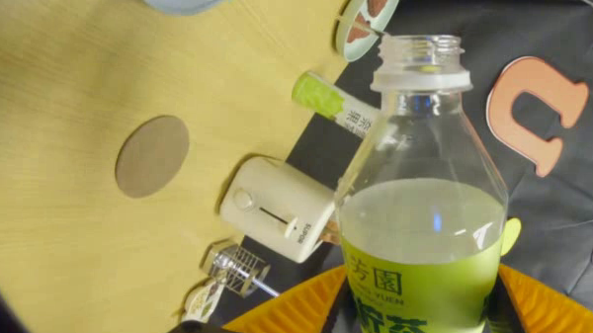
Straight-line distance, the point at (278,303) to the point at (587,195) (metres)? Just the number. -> 0.923
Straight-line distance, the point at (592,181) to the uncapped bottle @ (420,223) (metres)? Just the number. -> 0.908
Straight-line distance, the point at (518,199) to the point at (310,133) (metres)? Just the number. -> 0.565
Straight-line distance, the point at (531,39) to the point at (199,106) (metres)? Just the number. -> 0.787
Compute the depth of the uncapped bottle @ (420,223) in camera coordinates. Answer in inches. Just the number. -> 3.5
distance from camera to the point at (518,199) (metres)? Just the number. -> 0.654
